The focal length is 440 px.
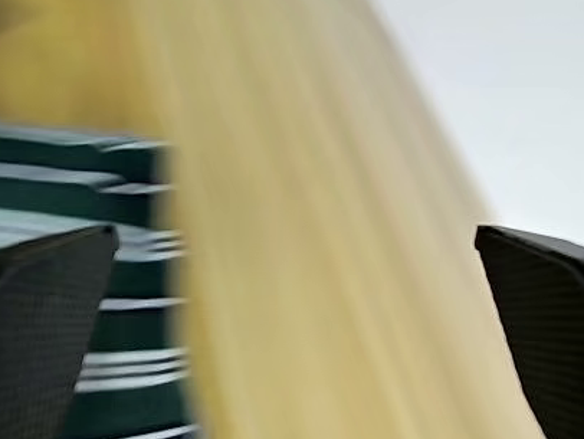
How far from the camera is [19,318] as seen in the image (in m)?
0.061

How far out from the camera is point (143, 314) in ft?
0.643

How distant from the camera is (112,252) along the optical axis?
3.62 inches

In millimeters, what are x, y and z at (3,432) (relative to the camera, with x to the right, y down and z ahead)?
(-41, 30, 60)

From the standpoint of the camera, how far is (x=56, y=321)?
7.1cm

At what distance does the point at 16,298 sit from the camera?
60 millimetres

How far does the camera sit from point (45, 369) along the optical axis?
0.226 feet

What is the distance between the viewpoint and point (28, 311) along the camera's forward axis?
2.48 inches

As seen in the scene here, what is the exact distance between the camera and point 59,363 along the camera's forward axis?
0.239 feet

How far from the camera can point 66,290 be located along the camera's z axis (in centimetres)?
7.4
